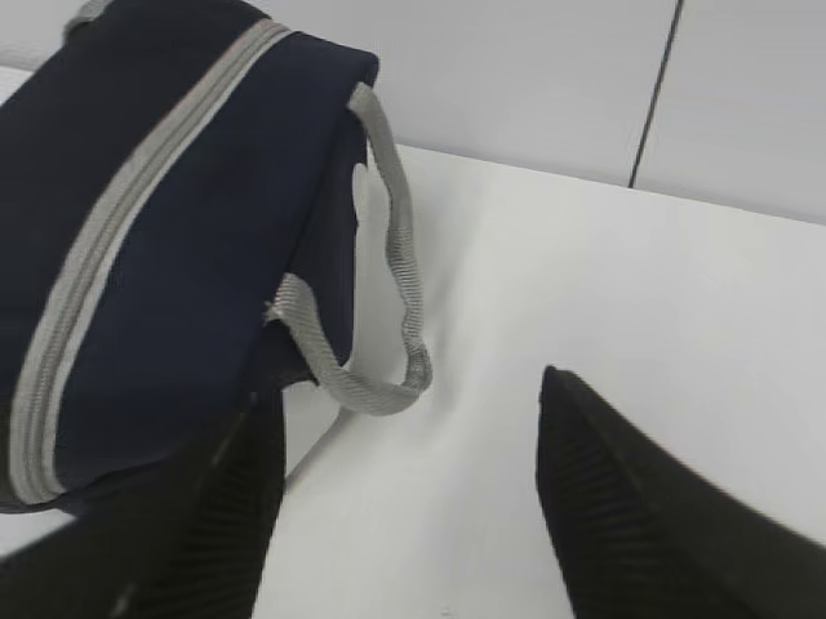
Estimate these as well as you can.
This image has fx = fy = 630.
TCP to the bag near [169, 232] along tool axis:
10.8 centimetres
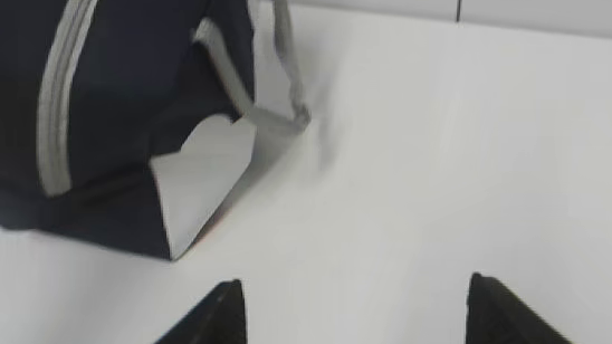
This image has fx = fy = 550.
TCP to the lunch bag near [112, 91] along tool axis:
19.1 centimetres
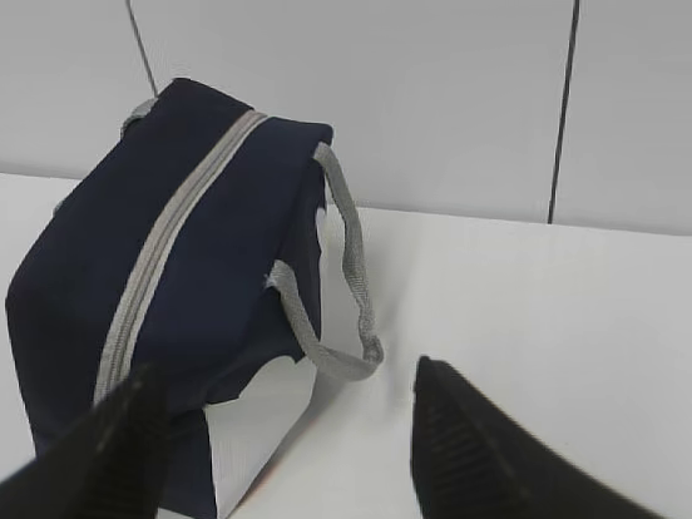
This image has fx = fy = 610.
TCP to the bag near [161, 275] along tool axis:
18.3 centimetres
